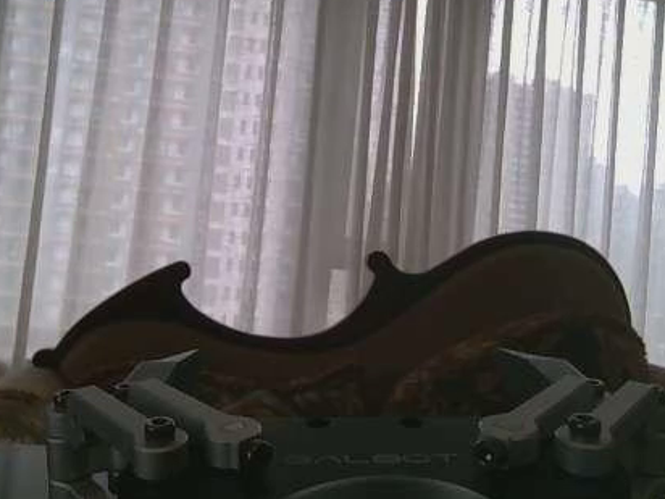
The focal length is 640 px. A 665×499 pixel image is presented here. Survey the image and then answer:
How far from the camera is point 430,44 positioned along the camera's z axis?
2.392 metres

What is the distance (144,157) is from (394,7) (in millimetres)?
1084

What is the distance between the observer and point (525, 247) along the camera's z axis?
1824 mm

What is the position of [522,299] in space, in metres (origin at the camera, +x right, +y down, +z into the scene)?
(0.518, 0.135, 1.764)

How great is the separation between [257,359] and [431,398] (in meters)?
0.448

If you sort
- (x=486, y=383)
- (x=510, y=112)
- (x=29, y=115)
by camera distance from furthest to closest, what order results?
(x=510, y=112), (x=29, y=115), (x=486, y=383)

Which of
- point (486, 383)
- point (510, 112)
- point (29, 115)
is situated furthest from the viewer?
point (510, 112)

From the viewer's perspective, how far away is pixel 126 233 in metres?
2.169

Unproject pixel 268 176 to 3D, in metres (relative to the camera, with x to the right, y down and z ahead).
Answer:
(-0.230, -0.263, 2.263)

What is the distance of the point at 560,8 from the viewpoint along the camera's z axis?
2.499 meters

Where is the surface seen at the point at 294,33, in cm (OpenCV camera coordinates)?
(-14.0, -79.0, 226.9)

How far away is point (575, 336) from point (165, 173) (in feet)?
4.624

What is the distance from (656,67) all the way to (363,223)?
138.6 cm

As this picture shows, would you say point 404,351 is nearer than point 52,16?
Yes

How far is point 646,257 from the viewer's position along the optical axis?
8.437ft

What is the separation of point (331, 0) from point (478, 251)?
111.7cm

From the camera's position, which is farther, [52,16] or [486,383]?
[52,16]

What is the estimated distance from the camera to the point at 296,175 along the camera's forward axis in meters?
2.282

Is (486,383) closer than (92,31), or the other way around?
(486,383)

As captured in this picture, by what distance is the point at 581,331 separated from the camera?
1.591m

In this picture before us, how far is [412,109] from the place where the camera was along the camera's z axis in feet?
7.797

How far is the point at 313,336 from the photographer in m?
1.748

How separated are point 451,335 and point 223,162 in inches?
40.13
